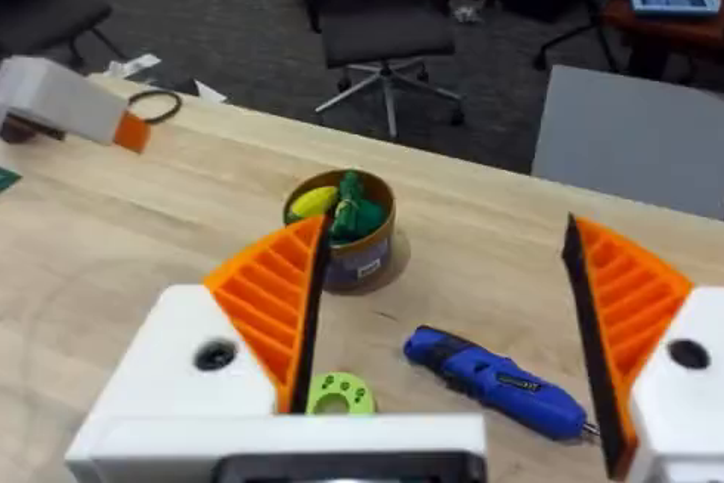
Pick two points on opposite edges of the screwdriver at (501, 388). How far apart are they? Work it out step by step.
Actual span ≈ 5.2 cm
Edge pixels: (492, 407), (515, 362)
Apparent span = √((515 - 492)² + (407 - 362)²) = 51 px
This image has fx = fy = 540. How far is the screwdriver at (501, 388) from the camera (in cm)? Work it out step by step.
Distance from the camera = focal length · actual span / apparent span = 540 · 5.2 / 51 = 55.1 cm
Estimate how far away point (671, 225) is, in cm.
78.5
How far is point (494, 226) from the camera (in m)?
0.783
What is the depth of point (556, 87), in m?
1.648
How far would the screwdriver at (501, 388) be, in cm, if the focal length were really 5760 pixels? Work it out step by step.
Distance from the camera = focal length · actual span / apparent span = 5760 · 5.2 / 51 = 587.3 cm
